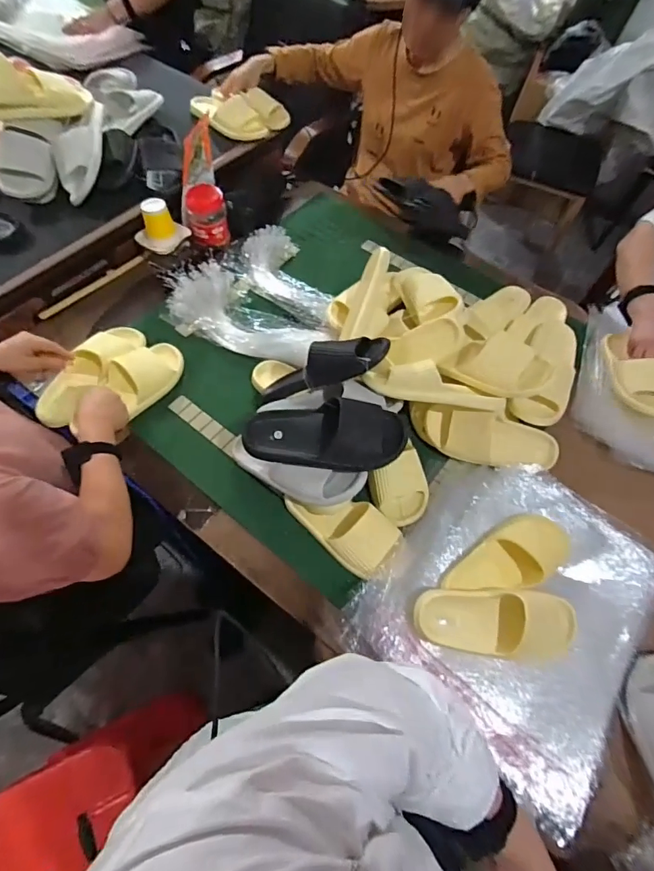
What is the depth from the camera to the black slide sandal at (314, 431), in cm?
74.0
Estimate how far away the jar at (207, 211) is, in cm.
106.8
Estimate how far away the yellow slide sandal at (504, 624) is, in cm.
68.7
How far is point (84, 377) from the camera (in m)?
0.864
